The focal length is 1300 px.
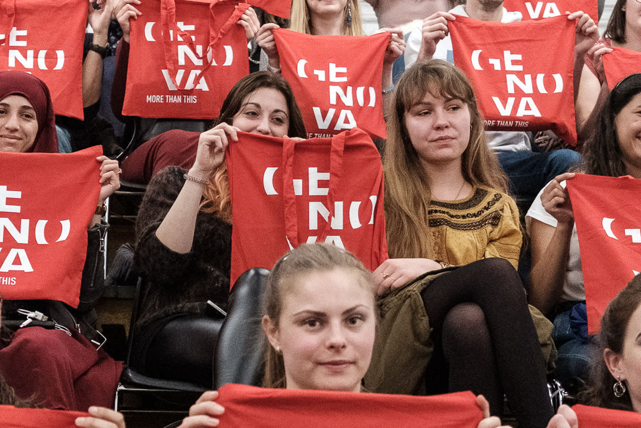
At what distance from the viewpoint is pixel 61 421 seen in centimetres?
258

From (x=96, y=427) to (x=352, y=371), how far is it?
1.95 ft

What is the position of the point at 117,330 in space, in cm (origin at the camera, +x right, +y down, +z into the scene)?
(-77, 44, 491)

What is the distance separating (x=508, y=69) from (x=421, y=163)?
5.23 feet

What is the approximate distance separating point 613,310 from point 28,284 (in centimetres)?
190

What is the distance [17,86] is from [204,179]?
1.03 meters

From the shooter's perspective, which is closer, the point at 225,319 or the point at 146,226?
the point at 225,319

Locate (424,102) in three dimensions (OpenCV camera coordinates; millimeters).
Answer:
(332, -359, 4306)

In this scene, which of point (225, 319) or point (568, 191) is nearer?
point (225, 319)

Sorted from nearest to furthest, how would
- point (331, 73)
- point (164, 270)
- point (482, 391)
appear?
1. point (482, 391)
2. point (164, 270)
3. point (331, 73)

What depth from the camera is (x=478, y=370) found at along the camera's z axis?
11.5 ft

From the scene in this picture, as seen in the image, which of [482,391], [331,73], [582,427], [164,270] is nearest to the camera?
[582,427]

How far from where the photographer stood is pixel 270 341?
3.04 meters

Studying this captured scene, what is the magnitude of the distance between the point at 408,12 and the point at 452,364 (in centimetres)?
415

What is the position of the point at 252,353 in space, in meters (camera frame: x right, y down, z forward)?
(-0.18, 0.36, 3.39)

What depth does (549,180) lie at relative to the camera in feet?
17.8

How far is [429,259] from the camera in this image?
4061mm

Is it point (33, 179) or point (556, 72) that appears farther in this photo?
point (556, 72)

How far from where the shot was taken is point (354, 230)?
166 inches

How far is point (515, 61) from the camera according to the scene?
5.84 metres

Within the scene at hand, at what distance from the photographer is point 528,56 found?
585 centimetres

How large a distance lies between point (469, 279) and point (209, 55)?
2685mm

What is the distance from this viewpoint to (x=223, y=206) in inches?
170
